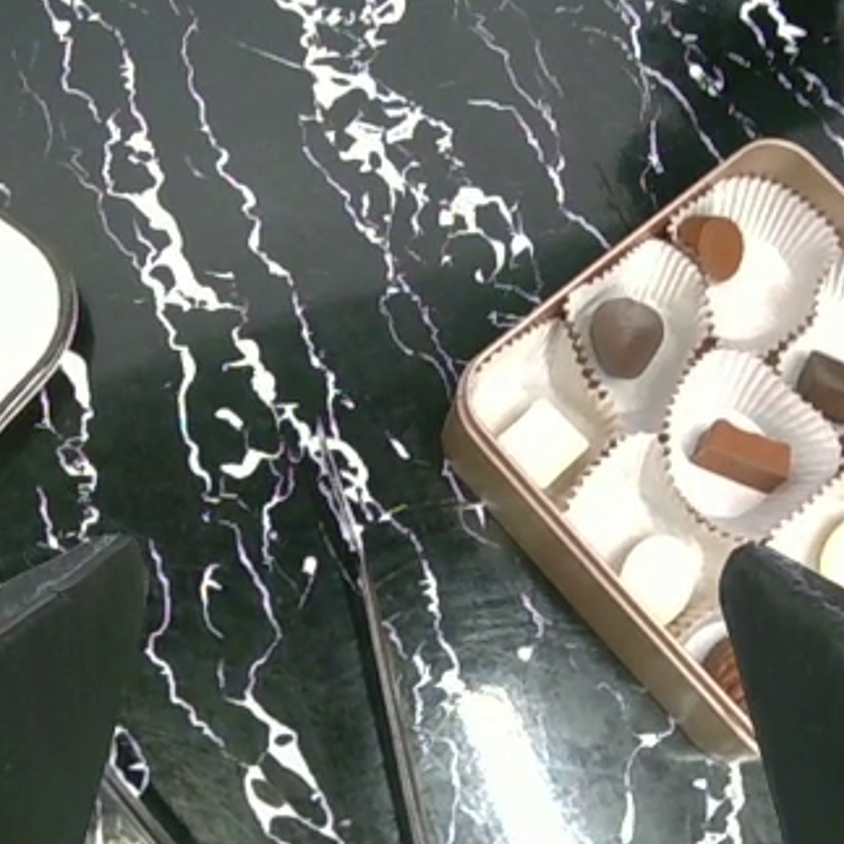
[request] Suppose the image is cut down the middle and the two halves trade places. Would the white paper cup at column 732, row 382 then sit in the left-hand half?
[reply] Yes
[request] For the quickest grab of the white paper cup, should the gripper parked at the left or right edge of the picture be used?
[reply] Right
